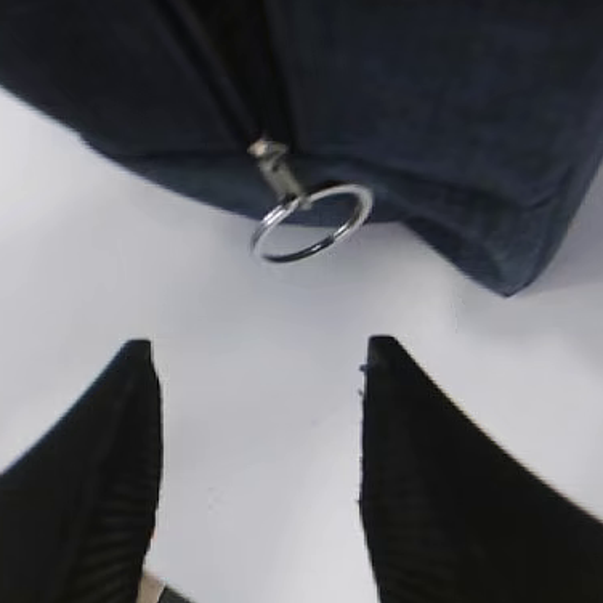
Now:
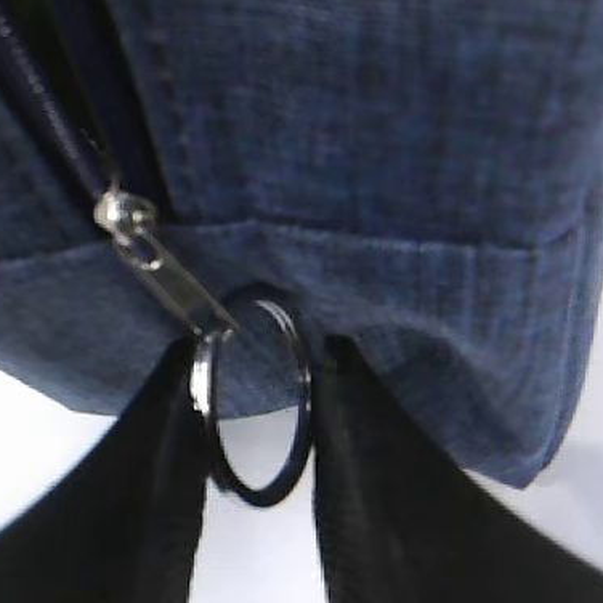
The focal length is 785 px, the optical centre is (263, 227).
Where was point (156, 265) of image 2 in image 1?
[282, 171]
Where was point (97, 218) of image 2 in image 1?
[250, 150]
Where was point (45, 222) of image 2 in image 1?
[217, 143]
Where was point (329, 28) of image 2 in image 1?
[415, 99]
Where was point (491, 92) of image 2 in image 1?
[504, 143]
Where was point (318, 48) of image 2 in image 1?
[406, 104]
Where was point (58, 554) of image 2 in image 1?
on the gripper
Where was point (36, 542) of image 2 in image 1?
on the gripper
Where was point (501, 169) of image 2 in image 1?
[505, 172]
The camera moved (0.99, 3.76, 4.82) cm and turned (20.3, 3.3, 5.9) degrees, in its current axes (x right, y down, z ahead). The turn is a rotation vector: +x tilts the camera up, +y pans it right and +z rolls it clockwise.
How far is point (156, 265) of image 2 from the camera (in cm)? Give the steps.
Match in image 1: (282, 171)
Lens distortion: small
With the camera's turn undone = (282, 171) rotated by (-20.3, -3.3, -5.9) degrees = (245, 456)
Disparity in y = 456 - 265 = 191 px
Pixels from centre = 456 - 227 = 229 px
Depth = (focal length · move down - pixels from centre · move ahead) / disparity = (785 · 3.76 - 229 · 4.82) / 191 = (2951.6 - 1103.78) / 191 = 1847.82 / 191 = 9.7 cm
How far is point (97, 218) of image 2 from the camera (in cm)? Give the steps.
Match in image 1: (250, 150)
Lens distortion: small
With the camera's turn undone = (250, 150) rotated by (-20.3, -3.3, -5.9) degrees = (210, 437)
Disparity in y = 437 - 218 = 219 px
Pixels from centre = 437 - 227 = 210 px
Depth = (focal length · move down - pixels from centre · move ahead) / disparity = (785 · 3.76 - 210 · 4.82) / 219 = (2951.6 - 1012.2) / 219 = 1939.4 / 219 = 8.9 cm
